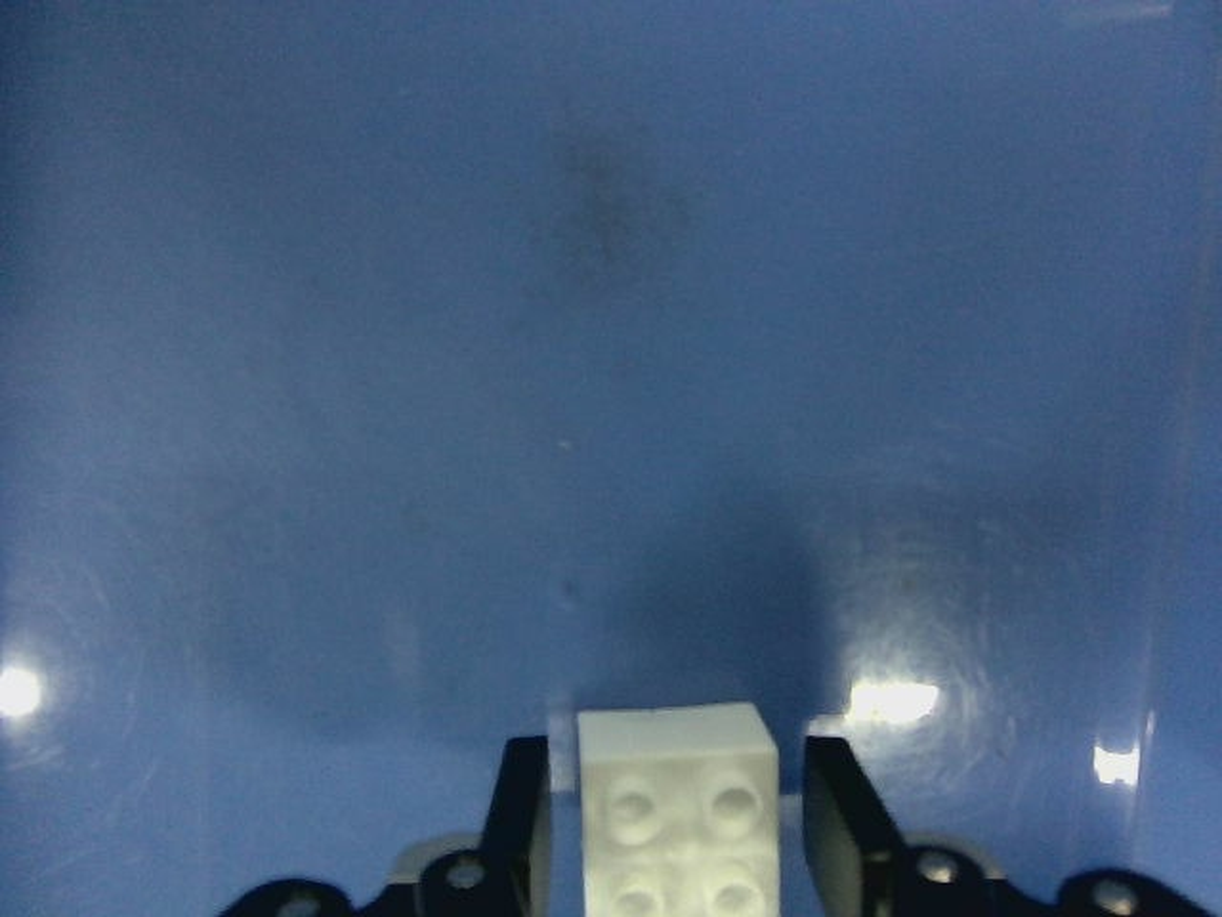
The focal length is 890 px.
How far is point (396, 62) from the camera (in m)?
0.155
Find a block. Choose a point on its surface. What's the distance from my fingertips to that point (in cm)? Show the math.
Where the fingertips would meet: pixel (684, 780), depth: about 16.0 cm
Block: pixel (676, 778), depth: about 14.9 cm
Forward = object depth - fingertip depth = 14.9 - 16.0 = -1.1 cm
Right of the fingertips: about -0.2 cm
Down from the fingertips: about -0.4 cm
Straight-line distance = sqrt(forward^2 + right^2 + down^2) = sqrt((-1.1)^2 + (-0.2)^2 + (-0.4)^2) = 1.2 cm
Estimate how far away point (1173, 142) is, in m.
0.161
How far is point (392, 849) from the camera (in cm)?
17.1
